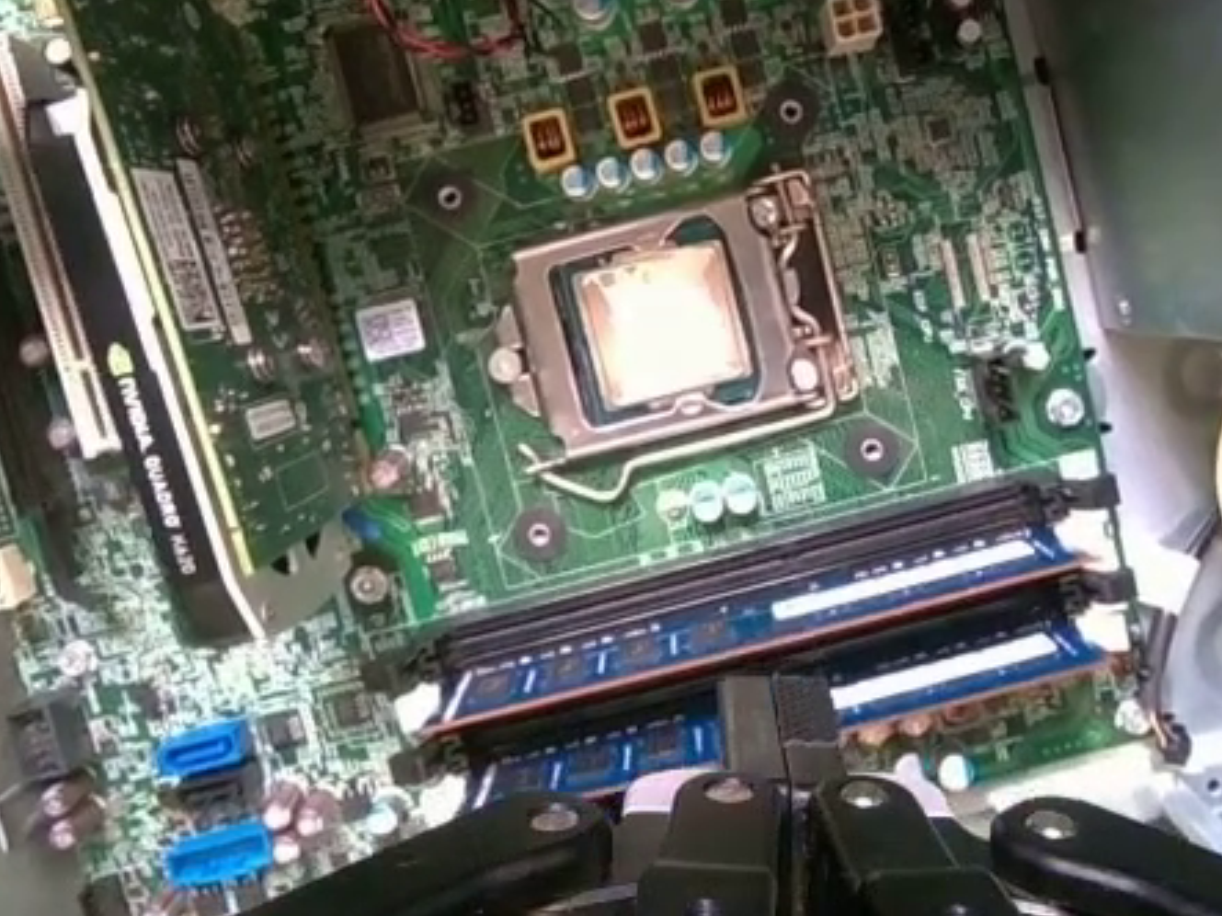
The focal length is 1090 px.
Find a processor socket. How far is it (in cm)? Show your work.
Pixel: (677, 324)
Endpoints: (507, 390), (836, 295)
Apparent span = sqrt((836 - 507)^2 + (390 - 295)^2) = 342 px
Physical span: about 7.3 cm
Distance = focal length * physical span / apparent span = 1090 * 7.3 / 342 = 23.3 cm
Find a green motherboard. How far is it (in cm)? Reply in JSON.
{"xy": [685, 108], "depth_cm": 23.0}
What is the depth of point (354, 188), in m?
0.232
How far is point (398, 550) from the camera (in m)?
0.238
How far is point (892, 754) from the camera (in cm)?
23.5
